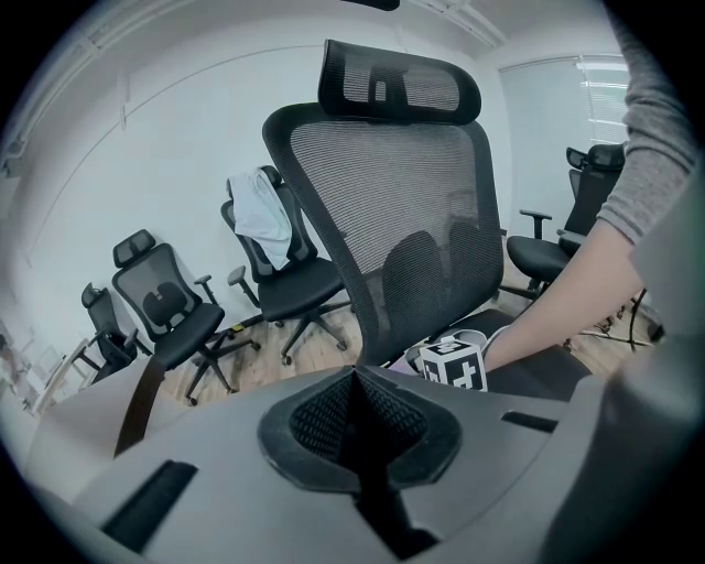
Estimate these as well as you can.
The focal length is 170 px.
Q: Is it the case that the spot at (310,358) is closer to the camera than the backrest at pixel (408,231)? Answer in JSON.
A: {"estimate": false}
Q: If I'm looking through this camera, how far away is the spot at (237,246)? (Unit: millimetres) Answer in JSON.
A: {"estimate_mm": 1048}
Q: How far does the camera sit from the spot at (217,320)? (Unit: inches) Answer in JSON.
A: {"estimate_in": 31.7}
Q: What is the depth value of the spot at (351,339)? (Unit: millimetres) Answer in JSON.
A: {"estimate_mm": 1014}
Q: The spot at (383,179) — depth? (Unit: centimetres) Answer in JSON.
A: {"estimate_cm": 25.6}
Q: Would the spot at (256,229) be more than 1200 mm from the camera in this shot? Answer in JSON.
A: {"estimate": false}
